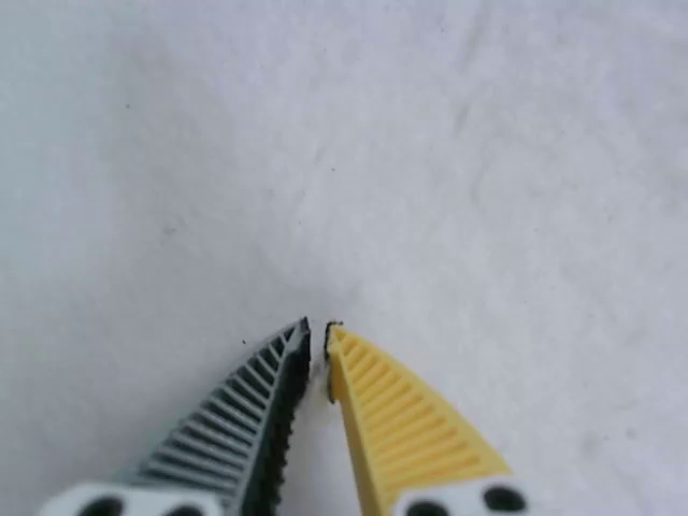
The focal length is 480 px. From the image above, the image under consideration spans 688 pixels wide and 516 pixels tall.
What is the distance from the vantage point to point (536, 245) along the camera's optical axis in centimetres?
13.8

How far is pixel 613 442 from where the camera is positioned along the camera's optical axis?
0.128 m

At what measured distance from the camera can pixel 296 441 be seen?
140 mm

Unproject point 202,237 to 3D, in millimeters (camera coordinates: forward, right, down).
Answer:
(153, -45, -7)

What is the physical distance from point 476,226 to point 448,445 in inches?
2.76

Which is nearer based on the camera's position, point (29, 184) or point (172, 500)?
point (172, 500)

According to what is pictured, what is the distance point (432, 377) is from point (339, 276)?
3.9cm

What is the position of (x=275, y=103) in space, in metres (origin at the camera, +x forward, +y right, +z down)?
(0.156, -0.022, -0.050)

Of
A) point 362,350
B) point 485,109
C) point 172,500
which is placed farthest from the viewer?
point 485,109

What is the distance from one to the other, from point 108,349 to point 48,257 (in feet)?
0.123

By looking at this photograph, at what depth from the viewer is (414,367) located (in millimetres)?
138

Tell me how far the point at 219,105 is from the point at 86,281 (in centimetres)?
7.1

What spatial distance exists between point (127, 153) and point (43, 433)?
0.092 m

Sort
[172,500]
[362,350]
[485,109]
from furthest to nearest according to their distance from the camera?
[485,109], [362,350], [172,500]

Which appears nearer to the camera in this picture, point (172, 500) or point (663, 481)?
point (172, 500)

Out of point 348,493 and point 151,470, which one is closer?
point 151,470

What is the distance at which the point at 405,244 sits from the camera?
14.3 cm

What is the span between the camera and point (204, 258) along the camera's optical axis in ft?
0.497

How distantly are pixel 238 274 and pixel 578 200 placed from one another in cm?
10.2

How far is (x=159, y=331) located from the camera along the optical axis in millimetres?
150

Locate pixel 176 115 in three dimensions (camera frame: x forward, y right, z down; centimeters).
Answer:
(16.0, -5.5, -4.7)

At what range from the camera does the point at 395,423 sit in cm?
9.6

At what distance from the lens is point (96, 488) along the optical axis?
0.074 meters
